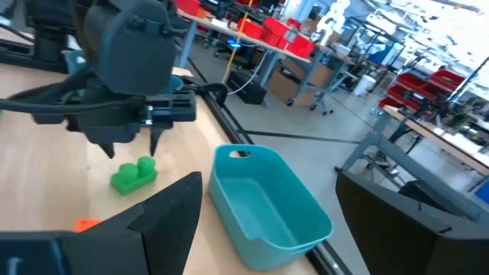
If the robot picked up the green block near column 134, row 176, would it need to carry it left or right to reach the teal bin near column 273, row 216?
right
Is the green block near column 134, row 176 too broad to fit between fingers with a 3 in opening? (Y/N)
N
